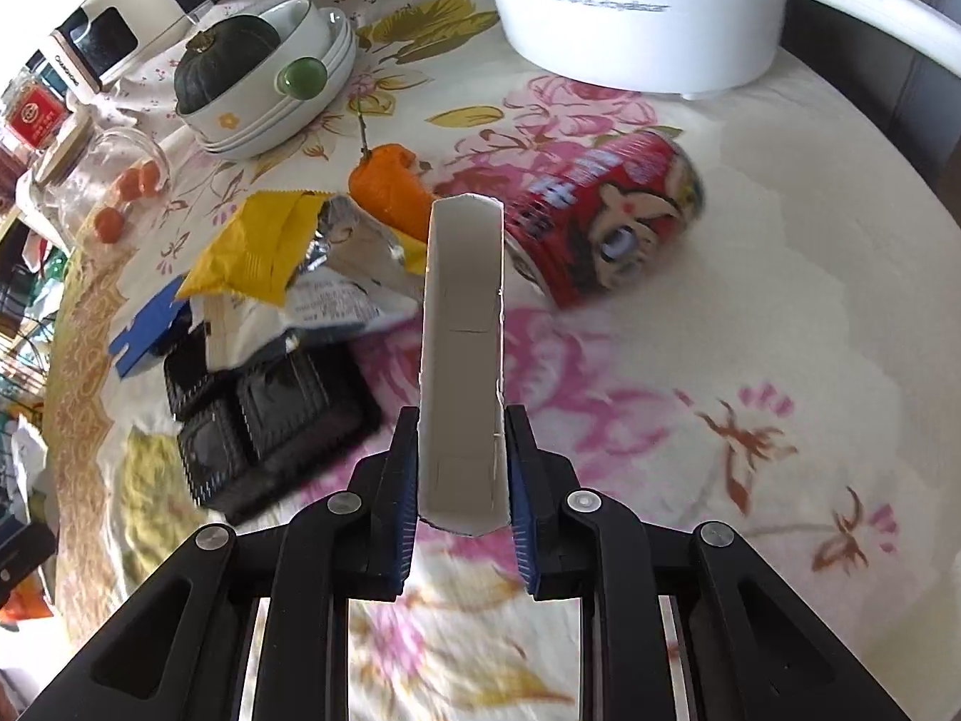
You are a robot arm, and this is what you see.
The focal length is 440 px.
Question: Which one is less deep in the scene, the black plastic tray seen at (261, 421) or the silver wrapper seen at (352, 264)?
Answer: the black plastic tray

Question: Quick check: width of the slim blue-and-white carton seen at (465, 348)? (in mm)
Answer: 20 mm

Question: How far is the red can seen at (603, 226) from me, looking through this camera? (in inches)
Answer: 6 in

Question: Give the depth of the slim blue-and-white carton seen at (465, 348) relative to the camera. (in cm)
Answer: 11 cm

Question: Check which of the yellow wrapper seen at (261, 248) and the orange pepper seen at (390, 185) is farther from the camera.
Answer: the orange pepper

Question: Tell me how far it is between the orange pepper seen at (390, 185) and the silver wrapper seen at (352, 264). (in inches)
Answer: 2 in

